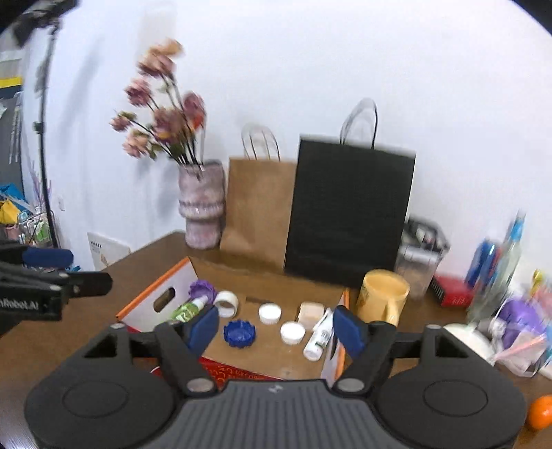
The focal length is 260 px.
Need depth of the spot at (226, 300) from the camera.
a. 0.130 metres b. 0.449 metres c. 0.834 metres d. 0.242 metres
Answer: b
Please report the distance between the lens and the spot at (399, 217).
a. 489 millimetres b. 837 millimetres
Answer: a
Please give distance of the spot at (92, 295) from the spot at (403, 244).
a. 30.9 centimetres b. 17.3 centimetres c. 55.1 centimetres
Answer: c
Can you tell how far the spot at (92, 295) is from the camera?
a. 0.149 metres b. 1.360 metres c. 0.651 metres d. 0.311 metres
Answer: a
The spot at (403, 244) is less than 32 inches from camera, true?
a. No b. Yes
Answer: b
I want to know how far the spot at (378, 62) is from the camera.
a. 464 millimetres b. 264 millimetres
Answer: a
